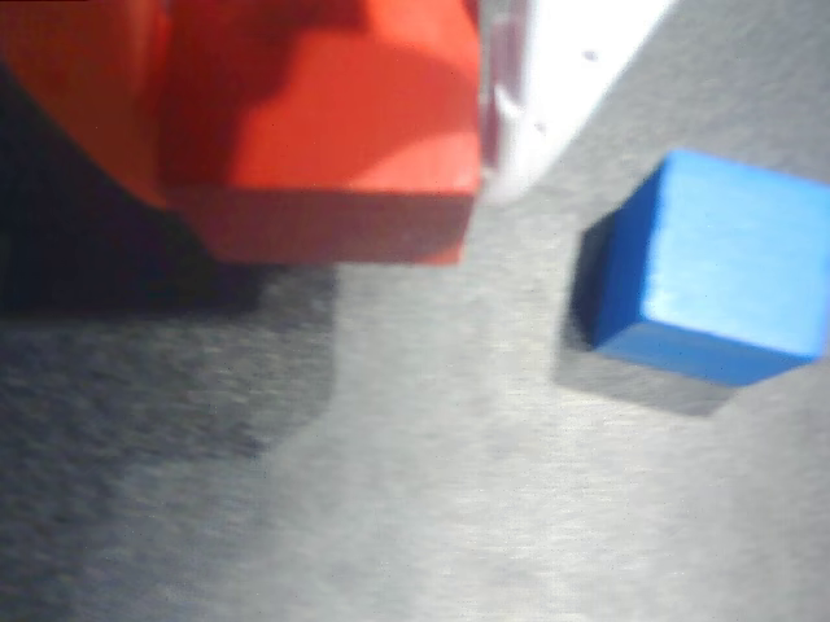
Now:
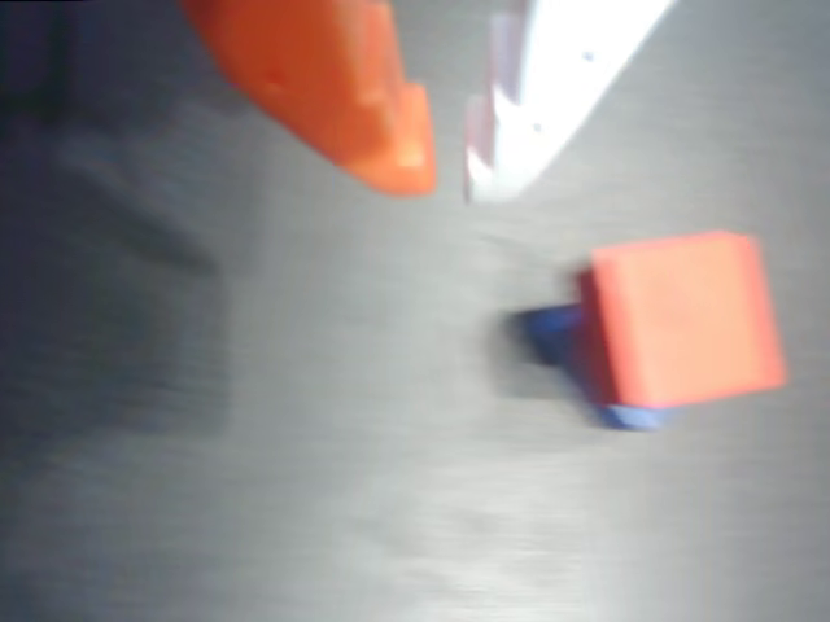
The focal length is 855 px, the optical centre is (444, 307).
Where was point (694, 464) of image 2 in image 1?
out of view
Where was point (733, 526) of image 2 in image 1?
out of view
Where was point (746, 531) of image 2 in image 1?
out of view
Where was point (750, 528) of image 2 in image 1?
out of view
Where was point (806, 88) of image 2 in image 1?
out of view
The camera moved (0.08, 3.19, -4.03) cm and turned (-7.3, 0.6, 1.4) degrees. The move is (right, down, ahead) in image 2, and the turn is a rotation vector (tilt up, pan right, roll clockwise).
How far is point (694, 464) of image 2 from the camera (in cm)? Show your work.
In image 1: out of view, so can't triangulate
Depth by eye ≈ 14.4 cm
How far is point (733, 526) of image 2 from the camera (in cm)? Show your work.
In image 1: out of view, so can't triangulate
Depth by eye ≈ 14.4 cm
